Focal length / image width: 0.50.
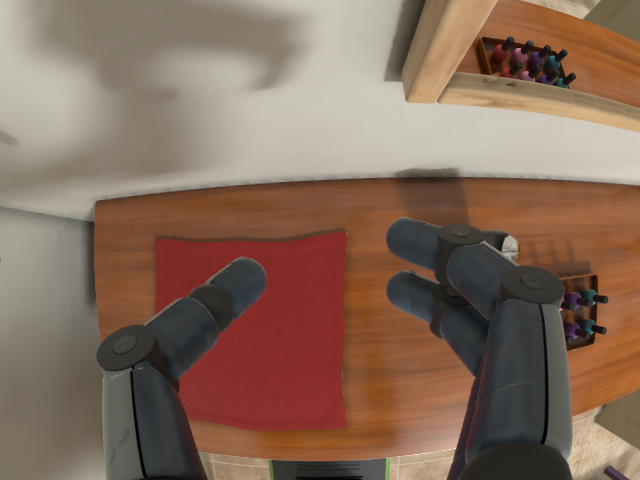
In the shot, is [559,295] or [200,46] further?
[200,46]

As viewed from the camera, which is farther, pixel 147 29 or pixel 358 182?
pixel 358 182

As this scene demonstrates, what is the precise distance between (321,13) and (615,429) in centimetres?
219.0

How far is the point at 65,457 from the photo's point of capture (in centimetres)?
50.8

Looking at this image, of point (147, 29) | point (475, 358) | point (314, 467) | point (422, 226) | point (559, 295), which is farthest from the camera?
point (314, 467)

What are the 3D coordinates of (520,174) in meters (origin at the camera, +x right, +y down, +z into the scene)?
(0.338, -0.110, 0.464)

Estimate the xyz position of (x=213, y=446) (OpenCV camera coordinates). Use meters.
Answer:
(-0.194, 0.377, 0.483)

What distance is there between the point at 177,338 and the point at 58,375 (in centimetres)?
84.9

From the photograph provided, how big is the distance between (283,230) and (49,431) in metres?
0.771

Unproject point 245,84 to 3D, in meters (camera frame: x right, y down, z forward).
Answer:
(-0.053, -0.110, 0.206)

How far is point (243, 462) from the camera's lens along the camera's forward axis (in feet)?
4.278

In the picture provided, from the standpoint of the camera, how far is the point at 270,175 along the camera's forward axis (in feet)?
1.520

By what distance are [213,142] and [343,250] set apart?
255mm

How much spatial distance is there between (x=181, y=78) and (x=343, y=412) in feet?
1.643

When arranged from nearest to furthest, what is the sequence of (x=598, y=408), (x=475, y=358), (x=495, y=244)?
1. (x=475, y=358)
2. (x=495, y=244)
3. (x=598, y=408)

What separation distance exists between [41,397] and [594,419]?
98.63 inches

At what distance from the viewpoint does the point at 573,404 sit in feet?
1.480

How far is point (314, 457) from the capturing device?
0.474 meters

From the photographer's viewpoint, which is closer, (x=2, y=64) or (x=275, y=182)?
(x=2, y=64)

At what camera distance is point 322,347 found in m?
0.481

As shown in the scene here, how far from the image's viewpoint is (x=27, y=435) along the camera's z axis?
16.35 inches

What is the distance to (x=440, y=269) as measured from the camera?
100 mm

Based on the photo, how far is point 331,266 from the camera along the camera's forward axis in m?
0.487
